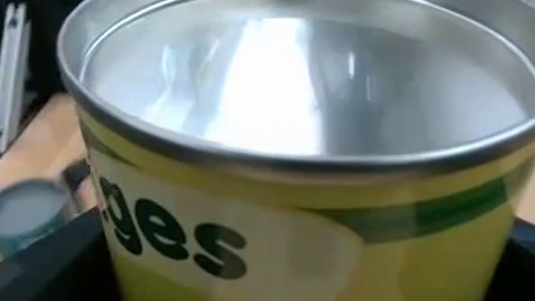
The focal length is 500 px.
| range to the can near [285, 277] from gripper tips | 5.2 cm |
